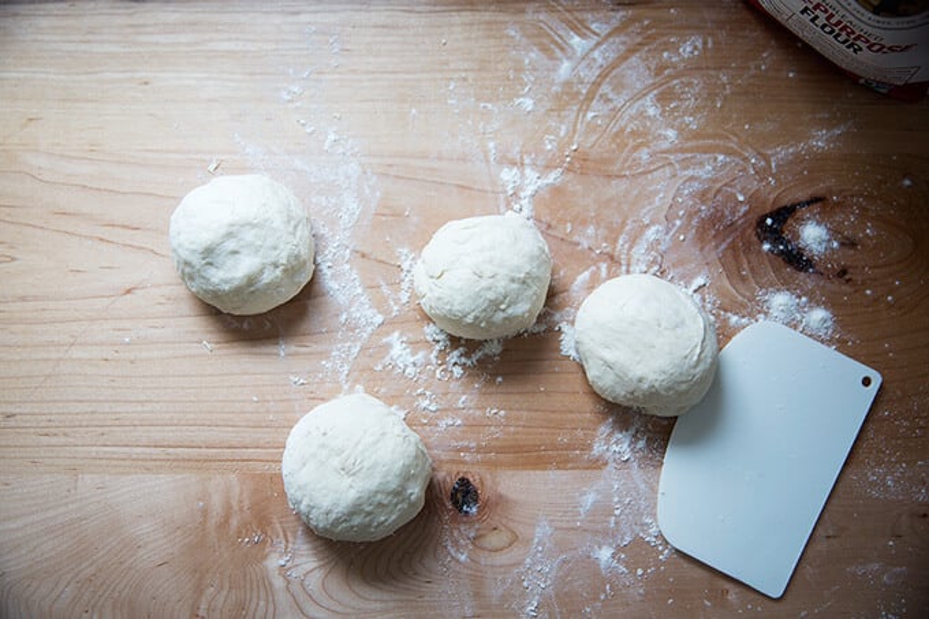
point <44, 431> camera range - 58.1 cm
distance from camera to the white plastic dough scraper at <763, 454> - 57.9 cm
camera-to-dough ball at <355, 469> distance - 54.0 cm
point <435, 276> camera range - 55.6 cm
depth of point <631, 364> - 54.9 cm
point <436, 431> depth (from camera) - 58.1 cm
